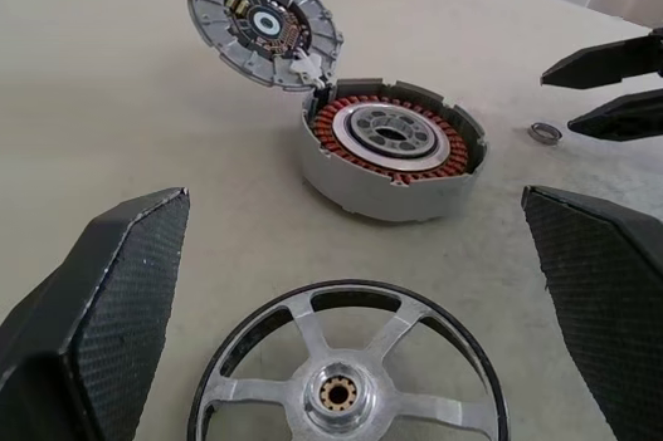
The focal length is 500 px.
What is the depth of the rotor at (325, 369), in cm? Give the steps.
Real span ≈ 8.4 cm
Opposite edges: (206, 369), (492, 369)
Span in the image = 492 - 206 = 286 px
Distance = focal length × real span / span in the image = 500 × 8.4 / 286 = 14.7 cm
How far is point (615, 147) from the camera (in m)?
0.313
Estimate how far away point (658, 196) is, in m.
0.271
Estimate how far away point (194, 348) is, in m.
0.165
